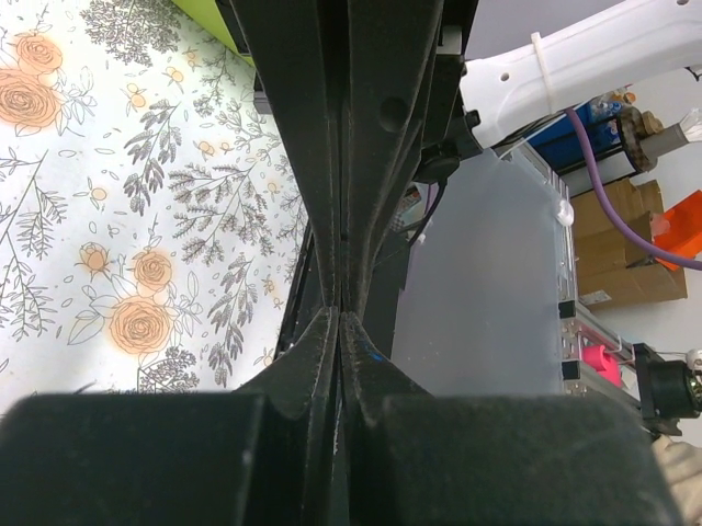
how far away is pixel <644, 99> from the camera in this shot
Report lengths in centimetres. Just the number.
234
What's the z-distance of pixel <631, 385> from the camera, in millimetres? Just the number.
837
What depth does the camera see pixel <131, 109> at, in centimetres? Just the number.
33
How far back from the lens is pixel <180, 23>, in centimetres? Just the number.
38
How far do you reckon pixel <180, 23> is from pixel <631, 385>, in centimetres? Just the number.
96
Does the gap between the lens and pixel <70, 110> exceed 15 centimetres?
yep
